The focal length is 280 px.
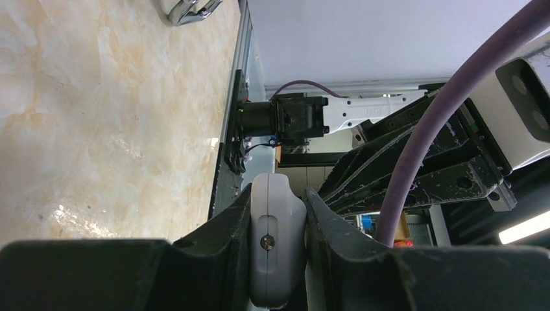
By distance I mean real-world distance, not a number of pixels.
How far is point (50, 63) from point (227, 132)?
0.31m

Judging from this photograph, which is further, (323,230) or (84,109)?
(84,109)

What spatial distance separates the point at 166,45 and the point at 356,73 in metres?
0.68

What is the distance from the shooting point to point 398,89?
868mm

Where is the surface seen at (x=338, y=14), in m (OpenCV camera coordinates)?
(0.141, -0.336, 0.663)

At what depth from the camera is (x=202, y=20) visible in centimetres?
33.1

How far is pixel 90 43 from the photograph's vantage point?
16.7 cm

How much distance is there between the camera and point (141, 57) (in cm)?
21.9

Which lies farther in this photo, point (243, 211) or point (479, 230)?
point (479, 230)

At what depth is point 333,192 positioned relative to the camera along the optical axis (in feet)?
0.65

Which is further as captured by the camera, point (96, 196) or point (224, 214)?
point (96, 196)

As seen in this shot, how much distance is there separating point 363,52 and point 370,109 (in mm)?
359

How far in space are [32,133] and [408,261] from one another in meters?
0.17

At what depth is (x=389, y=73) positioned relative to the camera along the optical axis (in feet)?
2.74

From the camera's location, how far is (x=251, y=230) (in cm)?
9.9

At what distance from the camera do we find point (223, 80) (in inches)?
17.63

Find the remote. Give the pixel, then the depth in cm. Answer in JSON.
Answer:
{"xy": [277, 249], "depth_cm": 9.3}

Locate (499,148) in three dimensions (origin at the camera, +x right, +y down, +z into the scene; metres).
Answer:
(0.127, -0.004, 0.159)
